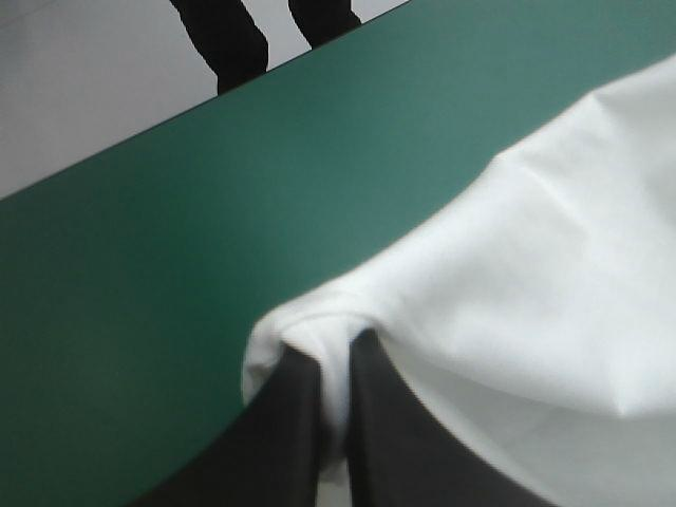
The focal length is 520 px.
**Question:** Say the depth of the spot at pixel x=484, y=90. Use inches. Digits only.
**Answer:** 15.7

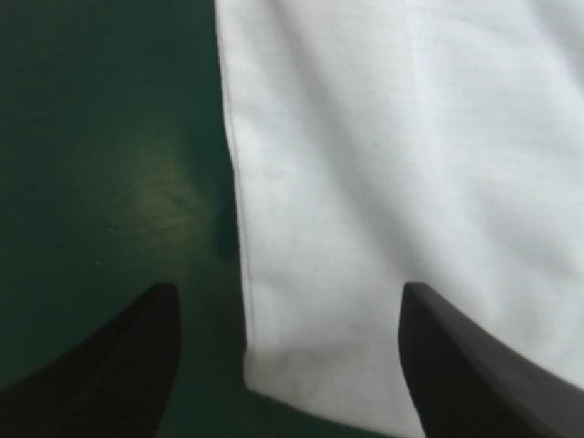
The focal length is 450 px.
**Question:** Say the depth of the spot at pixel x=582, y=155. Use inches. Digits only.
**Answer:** 5.0

